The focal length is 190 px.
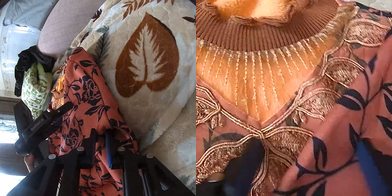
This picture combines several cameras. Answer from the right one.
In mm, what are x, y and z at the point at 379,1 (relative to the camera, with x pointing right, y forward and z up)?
(115, 207, 132)

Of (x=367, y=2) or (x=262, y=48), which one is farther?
(x=367, y=2)

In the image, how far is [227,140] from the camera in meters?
0.113

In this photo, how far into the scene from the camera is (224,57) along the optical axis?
12.7 centimetres

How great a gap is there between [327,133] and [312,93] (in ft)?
0.113

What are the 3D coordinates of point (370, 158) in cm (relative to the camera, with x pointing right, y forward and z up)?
(3.9, 8.8, -3.2)

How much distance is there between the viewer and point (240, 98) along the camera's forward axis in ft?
0.405

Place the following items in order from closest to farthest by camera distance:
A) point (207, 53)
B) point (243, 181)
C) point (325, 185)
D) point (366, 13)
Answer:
point (243, 181), point (325, 185), point (207, 53), point (366, 13)

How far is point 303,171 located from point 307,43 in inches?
3.83

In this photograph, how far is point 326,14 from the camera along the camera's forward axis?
15.7 centimetres

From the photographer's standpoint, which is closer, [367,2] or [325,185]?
[325,185]

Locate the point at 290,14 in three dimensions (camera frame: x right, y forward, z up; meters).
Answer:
(-0.003, 0.143, 0.069)

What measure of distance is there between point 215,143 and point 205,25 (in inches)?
3.49

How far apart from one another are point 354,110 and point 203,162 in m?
0.103

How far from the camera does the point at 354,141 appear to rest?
0.110 m

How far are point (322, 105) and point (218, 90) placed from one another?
0.241 feet

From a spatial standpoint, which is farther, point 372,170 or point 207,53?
point 207,53

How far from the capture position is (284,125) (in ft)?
0.402

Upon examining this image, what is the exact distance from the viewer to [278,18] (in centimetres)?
13.7

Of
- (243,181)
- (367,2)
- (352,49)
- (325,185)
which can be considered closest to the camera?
(243,181)

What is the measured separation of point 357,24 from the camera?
0.159 meters

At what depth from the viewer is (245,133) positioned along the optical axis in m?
0.117

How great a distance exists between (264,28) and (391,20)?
13.4 cm
